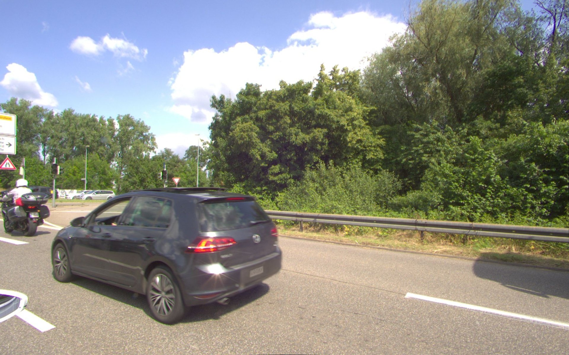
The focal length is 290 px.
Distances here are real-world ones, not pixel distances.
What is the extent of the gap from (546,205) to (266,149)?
50.9 feet

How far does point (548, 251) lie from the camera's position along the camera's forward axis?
701 centimetres

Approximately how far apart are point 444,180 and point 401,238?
11.9ft

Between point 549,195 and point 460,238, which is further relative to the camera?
point 549,195

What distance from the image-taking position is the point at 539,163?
1004 cm

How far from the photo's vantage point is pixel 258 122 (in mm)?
26508

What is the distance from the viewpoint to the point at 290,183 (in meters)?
22.0

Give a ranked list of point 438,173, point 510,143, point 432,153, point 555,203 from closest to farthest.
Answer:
point 555,203 → point 510,143 → point 438,173 → point 432,153

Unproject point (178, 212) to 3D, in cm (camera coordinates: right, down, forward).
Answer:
(-124, 33, 338)

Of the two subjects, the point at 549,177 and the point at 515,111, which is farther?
the point at 515,111

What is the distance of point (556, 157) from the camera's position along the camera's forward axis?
9503 millimetres

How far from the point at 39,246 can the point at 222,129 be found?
24192 mm

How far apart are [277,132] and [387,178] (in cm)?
856

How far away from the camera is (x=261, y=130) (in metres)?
22.5

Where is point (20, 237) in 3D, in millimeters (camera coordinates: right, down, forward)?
(-7592, 1506, 8355)

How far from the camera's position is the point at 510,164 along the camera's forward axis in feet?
39.2

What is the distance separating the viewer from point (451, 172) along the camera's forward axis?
429 inches

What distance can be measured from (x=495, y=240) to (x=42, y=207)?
13217 mm

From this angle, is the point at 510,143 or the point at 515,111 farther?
the point at 515,111

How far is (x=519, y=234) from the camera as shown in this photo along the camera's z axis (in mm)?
6839

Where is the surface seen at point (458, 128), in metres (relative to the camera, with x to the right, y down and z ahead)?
(11.49, -3.48, 19.32)

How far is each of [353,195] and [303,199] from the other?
3.19 m

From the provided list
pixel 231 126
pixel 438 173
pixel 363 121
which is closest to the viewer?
pixel 438 173
